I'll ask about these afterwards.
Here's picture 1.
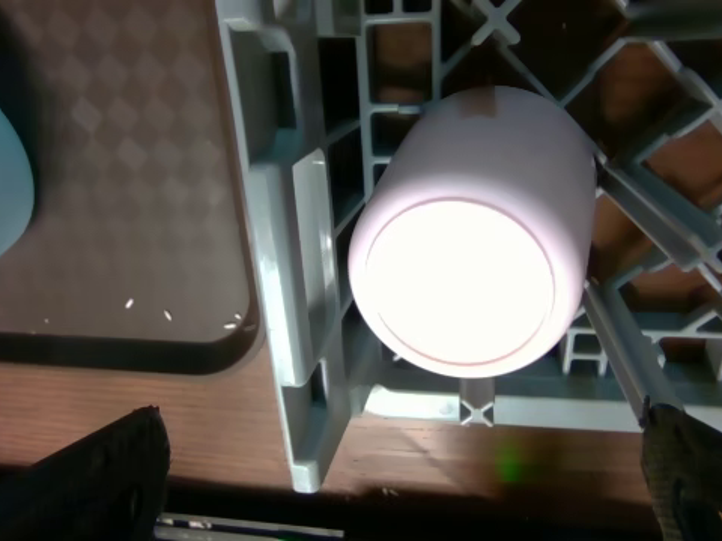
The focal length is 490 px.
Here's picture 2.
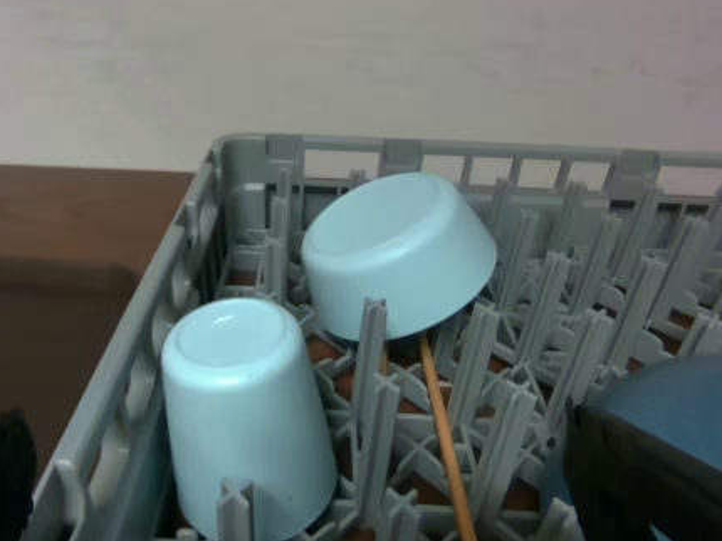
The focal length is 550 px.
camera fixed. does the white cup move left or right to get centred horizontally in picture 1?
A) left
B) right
A

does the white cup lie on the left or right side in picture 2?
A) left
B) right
A

